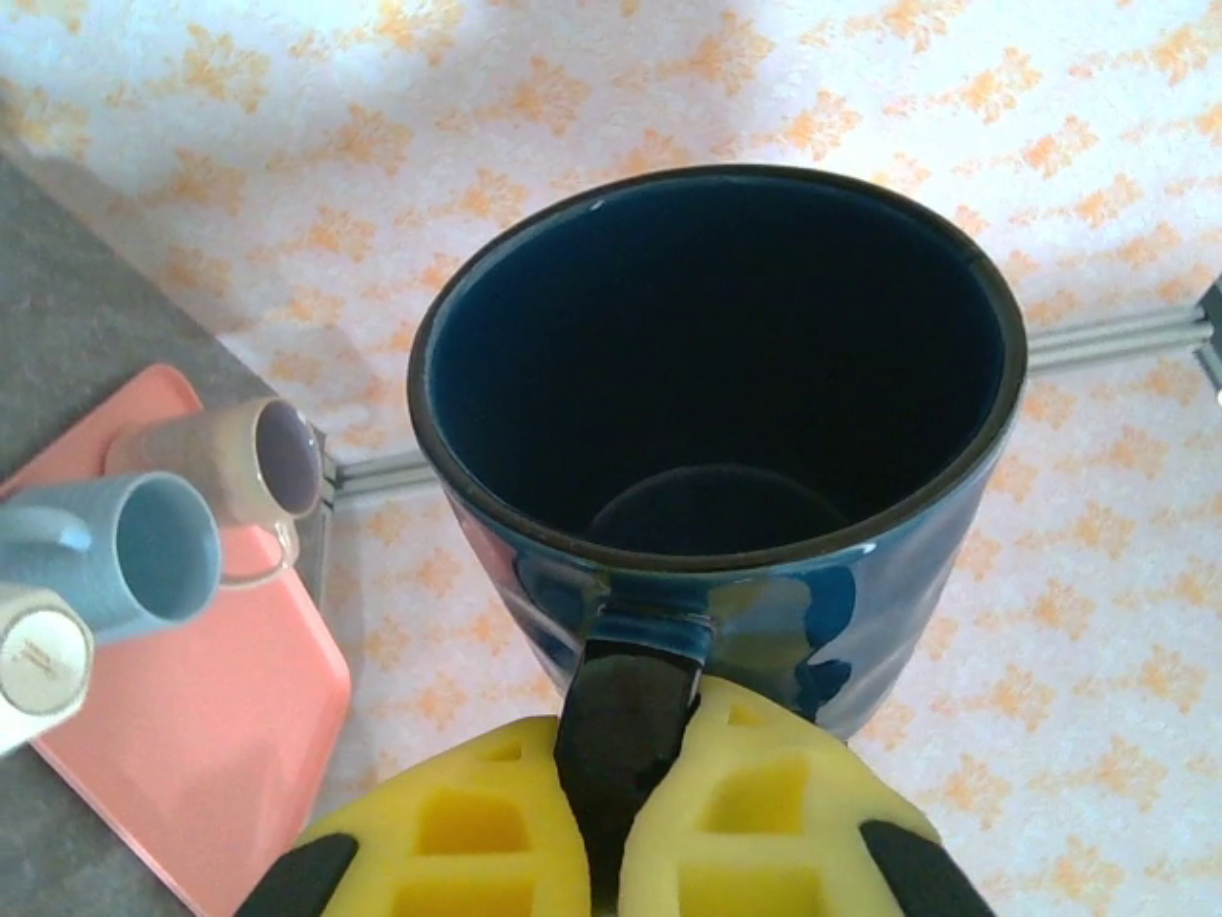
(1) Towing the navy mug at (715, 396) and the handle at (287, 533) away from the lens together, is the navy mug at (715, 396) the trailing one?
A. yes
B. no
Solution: A
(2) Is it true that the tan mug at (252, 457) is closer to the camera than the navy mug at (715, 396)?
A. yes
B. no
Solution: B
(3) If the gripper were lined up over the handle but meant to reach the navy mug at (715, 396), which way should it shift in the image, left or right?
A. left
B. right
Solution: B
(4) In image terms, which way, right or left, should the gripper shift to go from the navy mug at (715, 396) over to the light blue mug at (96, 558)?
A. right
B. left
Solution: B
